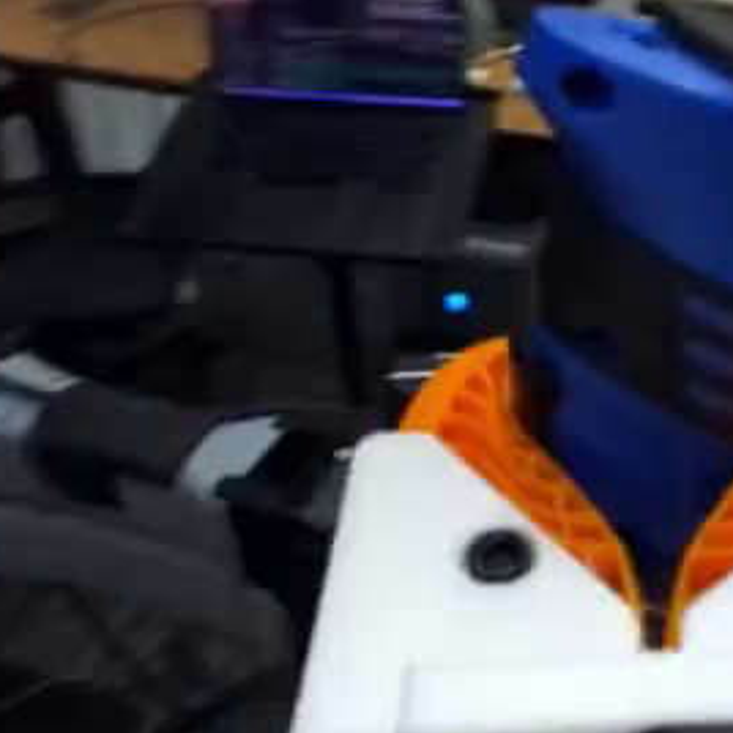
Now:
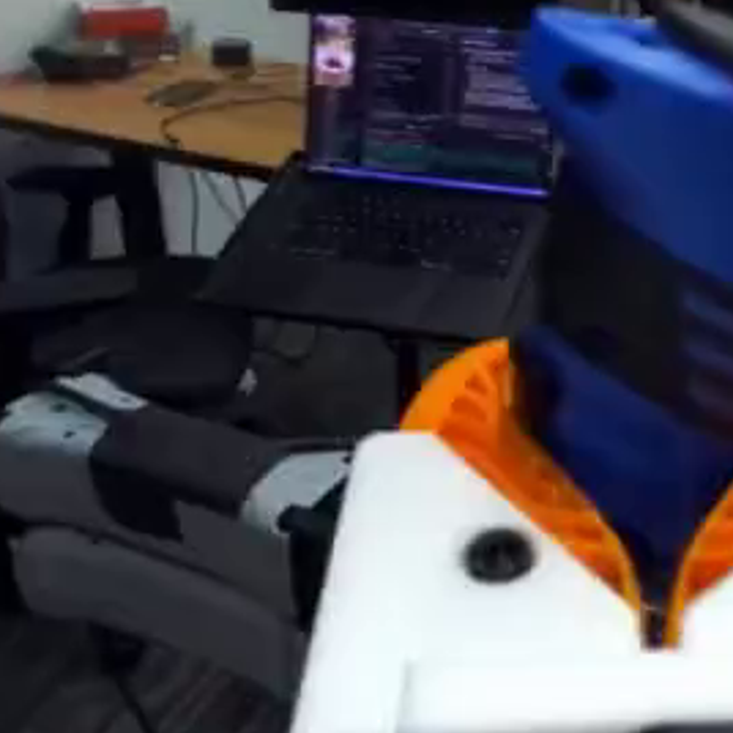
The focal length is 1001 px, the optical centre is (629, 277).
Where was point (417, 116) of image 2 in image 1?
[322, 31]
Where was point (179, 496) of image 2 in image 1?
[120, 472]
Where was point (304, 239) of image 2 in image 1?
[223, 166]
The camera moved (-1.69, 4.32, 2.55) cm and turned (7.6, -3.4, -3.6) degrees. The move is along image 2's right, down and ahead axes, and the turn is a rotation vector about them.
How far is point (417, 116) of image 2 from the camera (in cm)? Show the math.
In image 1: (322, 31)
Lens distortion: small
With the camera's turn undone = (322, 31) rotated by (-7.6, 3.4, 3.6) degrees = (404, 155)
Parallax in y = 155 − 116 = 39 px
Pixels from centre = 155 − 277 = -122 px
Depth = (focal length × move down − pixels from centre × move ahead) ÷ parallax = (1001 × 4.32 − (-122) × 2.55) ÷ 39 = (4324.32 − (-311.1)) ÷ 39 = 4635.42 ÷ 39 = 118.9 cm
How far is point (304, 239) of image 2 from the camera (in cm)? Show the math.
In image 1: (223, 166)
Lens distortion: small
With the camera's turn undone = (223, 166) rotated by (-7.6, 3.4, 3.6) degrees = (297, 277)
Parallax in y = 277 − 239 = 38 px
Pixels from centre = 277 − 277 = 0 px
Depth = (focal length × move down − pixels from centre × move ahead) ÷ parallax = (1001 × 4.32 − 0 × 2.55) ÷ 38 = (4324.32 − 0) ÷ 38 = 4324.32 ÷ 38 = 113.8 cm
